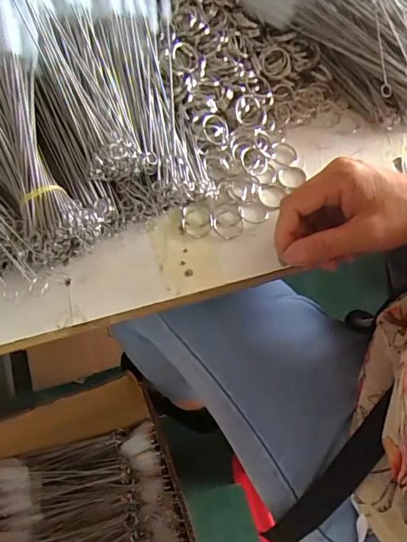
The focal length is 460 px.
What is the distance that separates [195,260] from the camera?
0.357m

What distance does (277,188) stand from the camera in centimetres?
39.7

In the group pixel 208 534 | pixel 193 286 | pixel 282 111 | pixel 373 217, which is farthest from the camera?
pixel 208 534

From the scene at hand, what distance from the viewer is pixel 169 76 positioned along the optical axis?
1.365ft

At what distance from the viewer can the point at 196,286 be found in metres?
0.347

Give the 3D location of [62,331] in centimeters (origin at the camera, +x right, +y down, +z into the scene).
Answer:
(-10.3, 4.4, 33.0)

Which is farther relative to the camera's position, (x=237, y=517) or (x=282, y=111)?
(x=237, y=517)

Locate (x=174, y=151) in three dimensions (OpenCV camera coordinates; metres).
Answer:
(-0.024, -0.094, 0.376)

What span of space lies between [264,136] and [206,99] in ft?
0.193

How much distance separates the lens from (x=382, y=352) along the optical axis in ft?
1.108

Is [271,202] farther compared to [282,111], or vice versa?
[282,111]

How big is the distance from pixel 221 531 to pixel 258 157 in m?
0.790

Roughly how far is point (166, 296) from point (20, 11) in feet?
0.791

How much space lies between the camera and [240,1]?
1.496 ft

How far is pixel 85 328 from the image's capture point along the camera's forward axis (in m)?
0.335

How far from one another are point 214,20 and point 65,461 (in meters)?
0.638

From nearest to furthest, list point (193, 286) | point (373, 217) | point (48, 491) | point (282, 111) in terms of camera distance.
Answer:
1. point (373, 217)
2. point (193, 286)
3. point (282, 111)
4. point (48, 491)

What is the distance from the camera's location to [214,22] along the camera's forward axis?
0.448 m

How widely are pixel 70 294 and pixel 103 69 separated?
0.607 feet

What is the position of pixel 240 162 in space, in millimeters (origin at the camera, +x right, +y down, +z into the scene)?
(31, -90, 399)

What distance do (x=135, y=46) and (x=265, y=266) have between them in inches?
8.75

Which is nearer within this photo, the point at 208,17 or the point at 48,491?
the point at 208,17

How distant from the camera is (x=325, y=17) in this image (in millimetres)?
437
